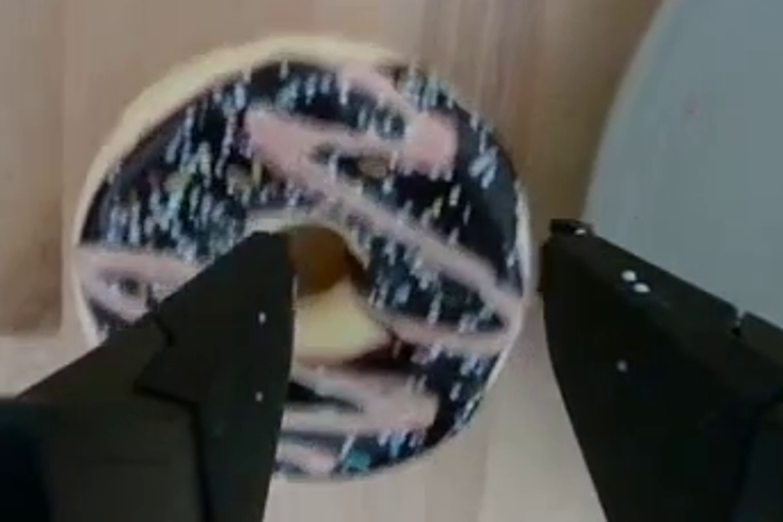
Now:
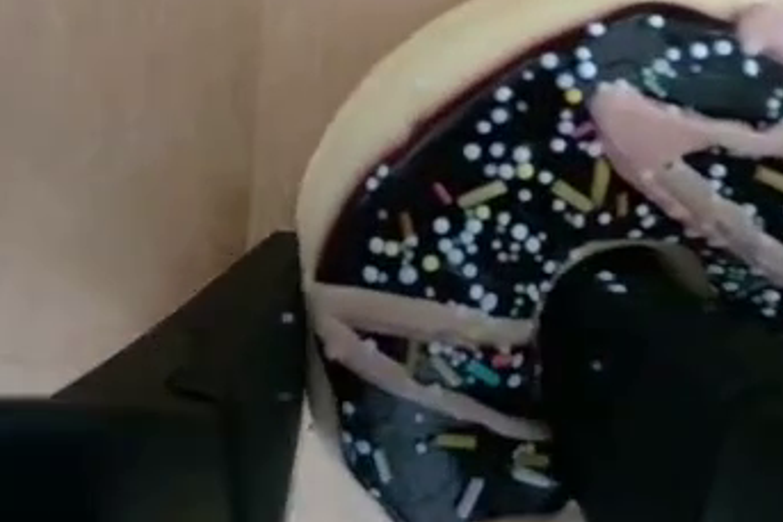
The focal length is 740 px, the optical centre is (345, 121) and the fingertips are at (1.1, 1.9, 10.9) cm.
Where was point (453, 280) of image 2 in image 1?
[164, 240]
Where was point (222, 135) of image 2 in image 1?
[38, 163]
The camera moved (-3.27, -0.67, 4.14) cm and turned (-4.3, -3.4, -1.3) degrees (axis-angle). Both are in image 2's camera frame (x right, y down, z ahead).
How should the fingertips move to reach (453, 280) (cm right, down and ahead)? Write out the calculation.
Match in image 1: (164, 240)
Lens distortion: small
With the camera's turn undone = (164, 240) rotated by (4.3, 3.4, 1.3) degrees = (209, 179)
Shift in x = 209 - 453 = -244 px
Pixels from centre = 209 - 345 = -136 px
Depth = (focal length · move right - pixels from centre · move ahead) / shift = (740 · (-3.27) - (-136) · 4.14) / (-244) = (-2419.8 - (-563.04)) / (-244) = -1856.76 / (-244) = 7.6 cm
Right of the camera = (x - centre x) · depth / focal length = (453 - 345) · 7.6 / 740 = 1.1 cm
Down from the camera = (y - centre y) · depth / focal length = (280 - 121) · 7.6 / 740 = 1.6 cm
From the fingertips = (right, down, depth) - fingertips = (1.1, 1.6, 7.6) - (1.1, 1.9, 10.9) = (0.0, -0.3, -3.3) cm
Between the fingers? maybe
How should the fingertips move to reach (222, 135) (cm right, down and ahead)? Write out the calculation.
Match in image 1: (38, 163)
Lens distortion: small
With the camera's turn undone = (38, 163) rotated by (4.3, 3.4, 1.3) degrees = (88, 101)
Shift in x = 88 - 222 = -134 px
Pixels from centre = 88 - 345 = -257 px
Depth = (focal length · move right - pixels from centre · move ahead) / shift = (740 · (-3.27) - (-257) · 4.14) / (-134) = (-2419.8 - (-1063.98)) / (-134) = -1355.82 / (-134) = 10.1 cm
Right of the camera = (x - centre x) · depth / focal length = (222 - 345) · 10.1 / 740 = -1.7 cm
Down from the camera = (y - centre y) · depth / focal length = (135 - 121) · 10.1 / 740 = 0.2 cm
From the fingertips = (right, down, depth) - fingertips = (-1.7, 0.2, 10.1) - (1.1, 1.9, 10.9) = (-2.8, -1.7, -0.8) cm
Between the fingers? no
